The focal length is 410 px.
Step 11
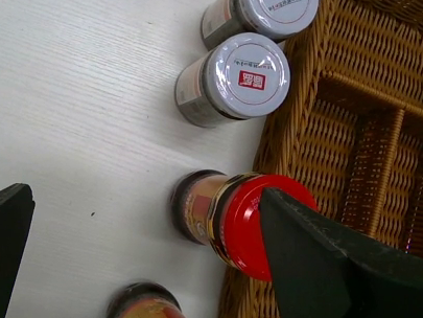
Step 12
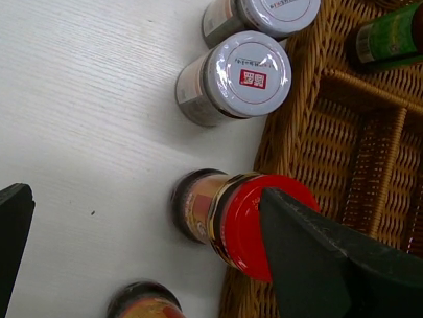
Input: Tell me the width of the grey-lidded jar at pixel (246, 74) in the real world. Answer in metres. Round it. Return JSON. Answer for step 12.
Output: {"result_m": 0.06}
